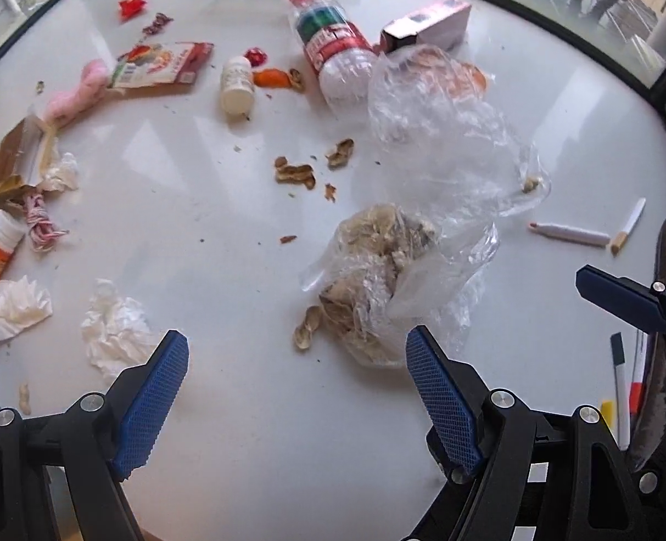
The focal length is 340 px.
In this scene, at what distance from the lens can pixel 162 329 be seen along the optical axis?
227 mm

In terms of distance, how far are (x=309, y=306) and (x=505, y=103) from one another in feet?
1.017

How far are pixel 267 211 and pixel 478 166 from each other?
18.3 centimetres

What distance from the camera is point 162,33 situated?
0.327 m

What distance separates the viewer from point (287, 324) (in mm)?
235

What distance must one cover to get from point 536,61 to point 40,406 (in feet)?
2.326

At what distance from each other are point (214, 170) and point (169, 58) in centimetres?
17.5

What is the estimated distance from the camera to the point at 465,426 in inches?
2.92

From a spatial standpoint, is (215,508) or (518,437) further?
(215,508)

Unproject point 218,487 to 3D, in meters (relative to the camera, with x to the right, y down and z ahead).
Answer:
(-0.077, 0.159, 0.197)

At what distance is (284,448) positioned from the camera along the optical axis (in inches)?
8.28

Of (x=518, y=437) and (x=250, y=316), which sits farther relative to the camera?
(x=250, y=316)

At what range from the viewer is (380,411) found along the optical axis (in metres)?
0.222

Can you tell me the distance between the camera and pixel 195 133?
278mm

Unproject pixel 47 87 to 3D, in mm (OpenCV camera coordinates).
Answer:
(-406, -260, 299)

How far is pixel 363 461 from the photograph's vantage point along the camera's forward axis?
8.30 inches

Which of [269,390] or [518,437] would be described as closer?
[518,437]
